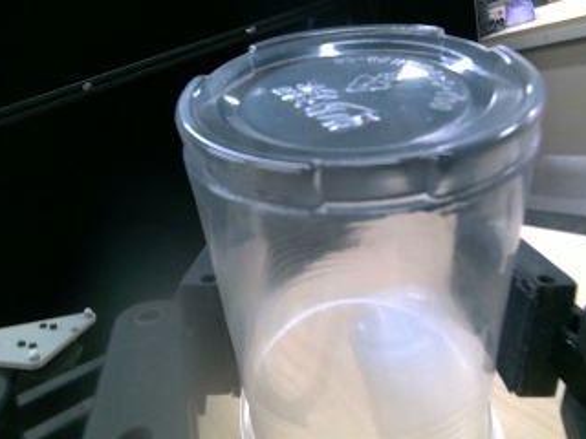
How far does the camera sit from the point at [171, 205]?
[1] 123.0 centimeters
[2] 264.4 centimeters
[1] 123.0 centimeters

How far does the camera sit from the point at [41, 117]?
[1] 48.8 centimeters
[2] 104.7 centimeters
[3] 22.7 centimeters
[4] 224.7 centimeters
[2] 104.7 centimeters

How far does the camera sit from the point at [138, 176]?
[1] 246.0 centimeters
[2] 117.3 centimeters
[2] 117.3 centimeters

